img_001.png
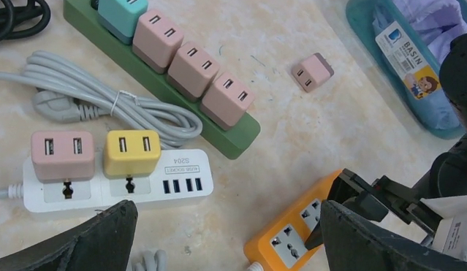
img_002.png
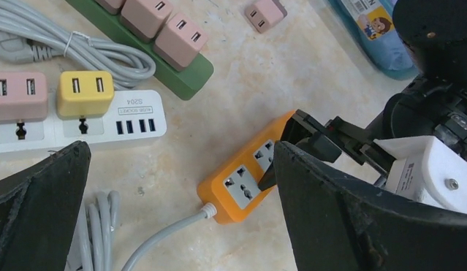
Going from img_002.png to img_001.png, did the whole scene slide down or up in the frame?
down
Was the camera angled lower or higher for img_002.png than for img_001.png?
lower
